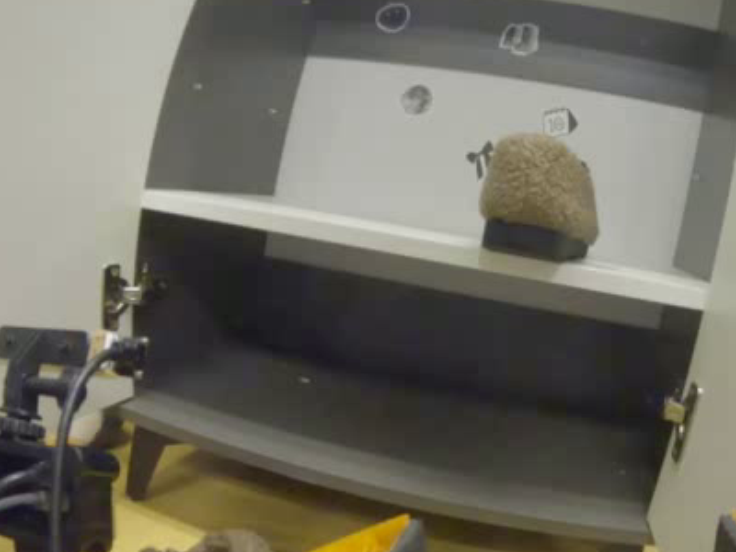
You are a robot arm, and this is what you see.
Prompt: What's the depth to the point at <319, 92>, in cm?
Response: 70.2 centimetres

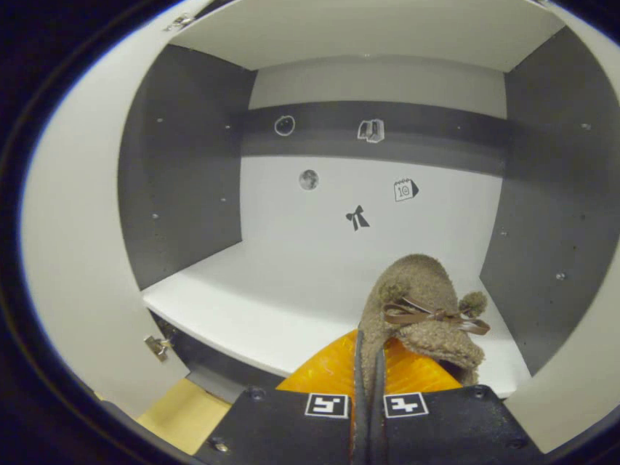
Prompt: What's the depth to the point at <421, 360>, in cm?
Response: 9.0 centimetres

